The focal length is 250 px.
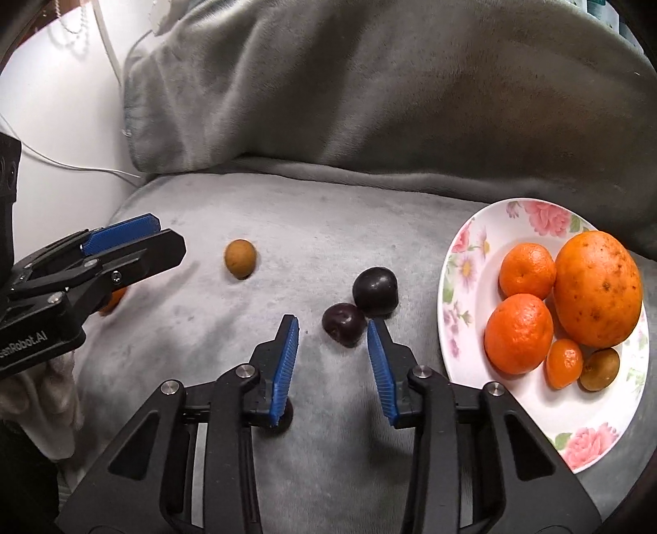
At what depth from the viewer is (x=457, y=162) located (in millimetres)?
177

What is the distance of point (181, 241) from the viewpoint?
0.353 ft

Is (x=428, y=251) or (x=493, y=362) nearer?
(x=493, y=362)

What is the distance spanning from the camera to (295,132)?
0.22 metres

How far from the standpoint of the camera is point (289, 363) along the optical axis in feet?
0.30

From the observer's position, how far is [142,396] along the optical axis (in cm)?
12.6

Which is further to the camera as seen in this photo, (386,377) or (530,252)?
(530,252)

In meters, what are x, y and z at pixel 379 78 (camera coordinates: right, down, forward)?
(0.035, -0.131, 0.147)

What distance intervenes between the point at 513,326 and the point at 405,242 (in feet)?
0.32

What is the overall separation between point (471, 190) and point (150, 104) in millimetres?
389

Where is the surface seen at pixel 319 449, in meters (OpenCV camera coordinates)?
(-0.006, 0.097, 0.102)

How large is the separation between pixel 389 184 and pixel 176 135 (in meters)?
0.28

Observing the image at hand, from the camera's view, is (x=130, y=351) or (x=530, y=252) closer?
(x=530, y=252)

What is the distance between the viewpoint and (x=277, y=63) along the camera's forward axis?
0.491 ft

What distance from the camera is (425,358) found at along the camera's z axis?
123 millimetres

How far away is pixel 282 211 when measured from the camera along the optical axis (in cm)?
21.3

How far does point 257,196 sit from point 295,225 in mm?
64

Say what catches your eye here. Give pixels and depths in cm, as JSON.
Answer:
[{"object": "flowered plate", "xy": [468, 263], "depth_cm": 12.6}, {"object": "small brown round fruit", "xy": [240, 259], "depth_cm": 16.8}]
